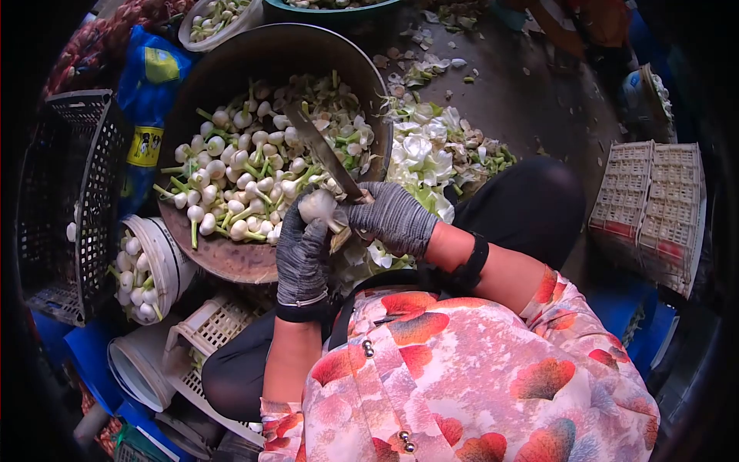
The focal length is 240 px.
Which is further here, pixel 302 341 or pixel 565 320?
pixel 302 341

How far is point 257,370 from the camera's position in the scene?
0.31 metres

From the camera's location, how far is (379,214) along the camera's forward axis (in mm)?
262

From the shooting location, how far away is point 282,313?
282mm

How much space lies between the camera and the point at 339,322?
31.5cm

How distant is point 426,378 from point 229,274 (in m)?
0.50

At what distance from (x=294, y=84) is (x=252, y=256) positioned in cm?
51.5

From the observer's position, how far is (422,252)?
0.885ft

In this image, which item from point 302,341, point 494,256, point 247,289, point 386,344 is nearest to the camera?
point 386,344

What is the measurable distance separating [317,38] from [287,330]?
2.052ft

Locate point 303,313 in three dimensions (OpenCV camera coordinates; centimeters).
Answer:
(-8.7, 10.0, 28.4)

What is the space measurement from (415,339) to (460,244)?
0.12 m

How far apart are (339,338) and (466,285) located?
17.9 centimetres

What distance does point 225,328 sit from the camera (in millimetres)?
549

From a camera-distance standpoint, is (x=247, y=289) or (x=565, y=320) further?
(x=247, y=289)

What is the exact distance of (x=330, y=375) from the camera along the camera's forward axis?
0.668ft

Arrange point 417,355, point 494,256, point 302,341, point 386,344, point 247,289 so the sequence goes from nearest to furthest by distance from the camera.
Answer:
point 417,355
point 386,344
point 494,256
point 302,341
point 247,289

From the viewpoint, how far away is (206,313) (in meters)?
0.52

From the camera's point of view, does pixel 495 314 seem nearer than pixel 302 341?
Yes

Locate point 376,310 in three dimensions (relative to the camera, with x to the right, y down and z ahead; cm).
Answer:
(0.7, 9.7, 29.6)

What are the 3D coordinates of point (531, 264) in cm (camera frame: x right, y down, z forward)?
(20.1, 3.6, 24.7)

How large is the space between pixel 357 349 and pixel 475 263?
164mm

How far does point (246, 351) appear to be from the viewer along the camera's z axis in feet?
1.06
